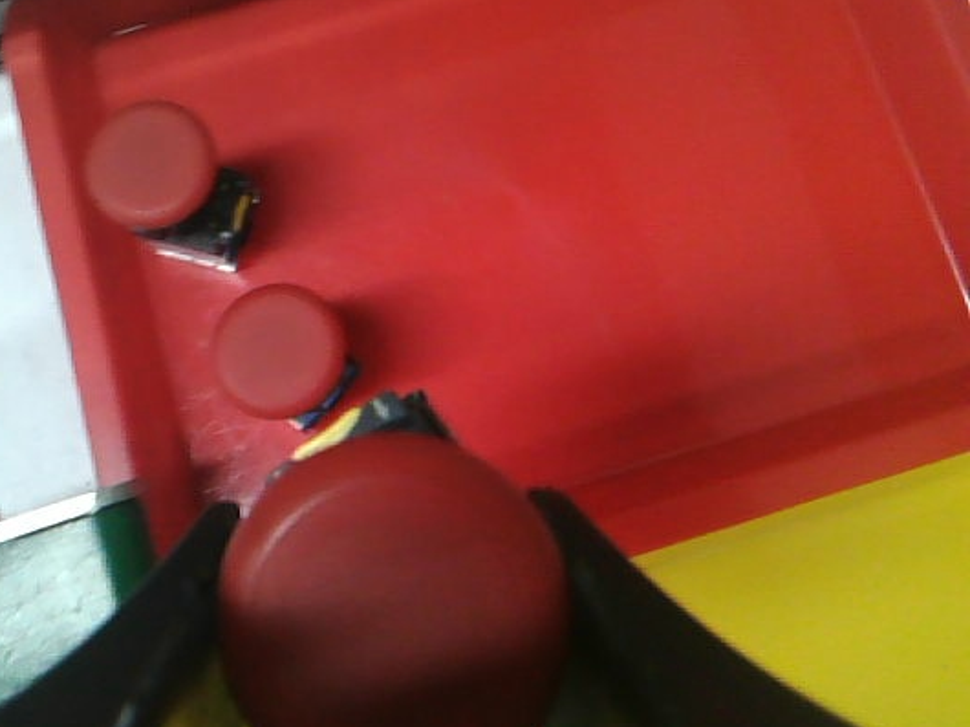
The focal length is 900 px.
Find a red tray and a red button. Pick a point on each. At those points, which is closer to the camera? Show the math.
Red tray: pixel (614, 167), depth ≈ 33.5 cm
Red button: pixel (394, 588), depth ≈ 8.6 cm
Comparison: 8.6 < 33.5
Closer: red button
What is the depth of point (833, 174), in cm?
33.2
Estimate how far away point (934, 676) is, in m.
0.305
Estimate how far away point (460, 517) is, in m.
0.087
